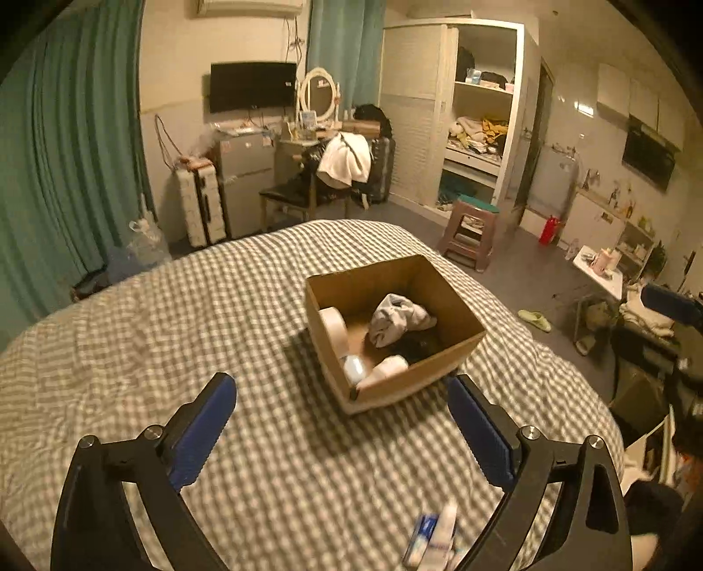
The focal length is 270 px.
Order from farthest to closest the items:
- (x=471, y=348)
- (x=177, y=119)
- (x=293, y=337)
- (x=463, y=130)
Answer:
(x=463, y=130) → (x=177, y=119) → (x=293, y=337) → (x=471, y=348)

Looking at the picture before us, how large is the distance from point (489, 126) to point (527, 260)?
129.7 cm

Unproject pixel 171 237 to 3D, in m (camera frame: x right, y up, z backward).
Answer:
(-1.420, 0.443, -1.831)

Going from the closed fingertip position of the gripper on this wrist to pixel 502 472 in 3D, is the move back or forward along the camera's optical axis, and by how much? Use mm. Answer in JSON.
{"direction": "back", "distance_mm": 74}

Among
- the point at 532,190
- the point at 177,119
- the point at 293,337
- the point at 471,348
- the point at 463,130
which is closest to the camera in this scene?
the point at 471,348

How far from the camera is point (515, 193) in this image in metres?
2.178

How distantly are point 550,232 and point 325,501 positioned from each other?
3312 mm

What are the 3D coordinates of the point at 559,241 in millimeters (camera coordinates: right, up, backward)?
(2549, 594, -2380)

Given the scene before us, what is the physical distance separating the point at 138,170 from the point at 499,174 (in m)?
2.857

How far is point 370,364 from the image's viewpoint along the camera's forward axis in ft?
1.369

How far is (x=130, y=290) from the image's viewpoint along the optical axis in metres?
0.418

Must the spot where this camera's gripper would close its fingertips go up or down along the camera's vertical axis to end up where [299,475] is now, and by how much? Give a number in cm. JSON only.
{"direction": "down", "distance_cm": 19.0}

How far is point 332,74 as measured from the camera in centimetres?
184.2

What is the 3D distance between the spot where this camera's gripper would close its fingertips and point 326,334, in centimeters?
19.6

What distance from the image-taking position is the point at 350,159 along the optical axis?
4.034 feet

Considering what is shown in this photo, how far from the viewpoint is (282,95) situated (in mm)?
1742

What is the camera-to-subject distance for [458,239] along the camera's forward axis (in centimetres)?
190.5

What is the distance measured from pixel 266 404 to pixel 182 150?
202.0 centimetres

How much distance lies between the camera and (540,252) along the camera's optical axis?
90.52 inches

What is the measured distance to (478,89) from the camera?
5.434 ft

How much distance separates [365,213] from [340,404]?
7.448 ft

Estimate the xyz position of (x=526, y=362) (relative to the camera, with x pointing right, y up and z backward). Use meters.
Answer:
(0.341, -0.133, -0.408)

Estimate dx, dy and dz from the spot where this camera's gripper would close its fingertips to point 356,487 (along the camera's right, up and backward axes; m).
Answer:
(0.015, -0.205, -0.133)

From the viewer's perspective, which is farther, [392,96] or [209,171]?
[392,96]

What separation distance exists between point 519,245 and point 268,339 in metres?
2.767

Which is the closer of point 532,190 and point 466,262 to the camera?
point 466,262

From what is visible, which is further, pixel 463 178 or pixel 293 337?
pixel 463 178
